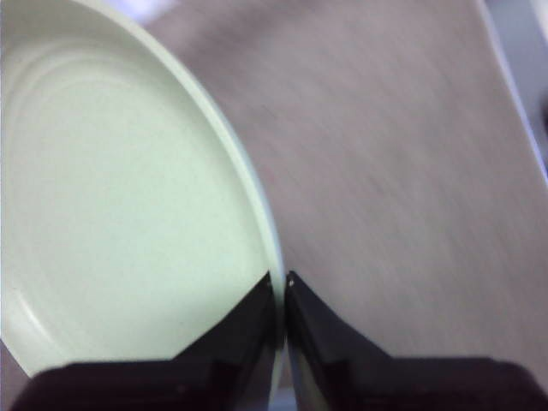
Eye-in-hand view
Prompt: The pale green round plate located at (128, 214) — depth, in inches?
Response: 6.3

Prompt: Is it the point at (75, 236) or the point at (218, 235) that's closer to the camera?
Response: point at (218, 235)

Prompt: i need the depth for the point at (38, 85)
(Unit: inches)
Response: 6.1

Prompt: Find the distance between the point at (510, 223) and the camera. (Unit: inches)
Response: 11.7

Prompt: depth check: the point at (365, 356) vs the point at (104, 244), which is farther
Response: point at (104, 244)

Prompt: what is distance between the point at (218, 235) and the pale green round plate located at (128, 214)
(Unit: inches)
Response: 1.7

